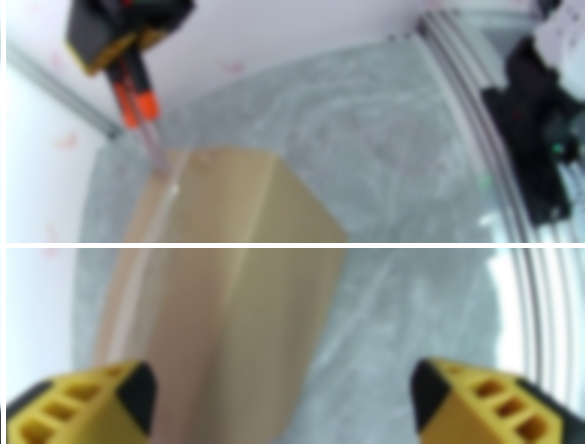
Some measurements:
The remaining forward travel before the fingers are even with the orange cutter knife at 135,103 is 141mm.
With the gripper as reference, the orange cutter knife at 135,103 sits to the left.
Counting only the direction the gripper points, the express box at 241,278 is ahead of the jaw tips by 87mm.
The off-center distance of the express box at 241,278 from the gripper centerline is 28mm to the left.
